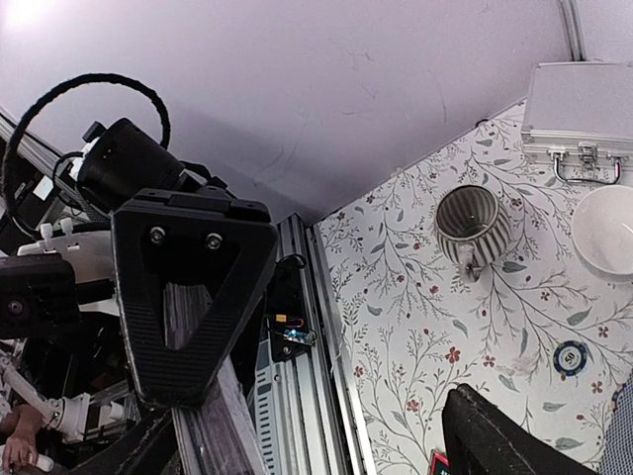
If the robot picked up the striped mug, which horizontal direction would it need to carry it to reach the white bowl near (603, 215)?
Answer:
Right
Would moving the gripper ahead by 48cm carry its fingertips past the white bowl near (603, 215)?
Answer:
Yes
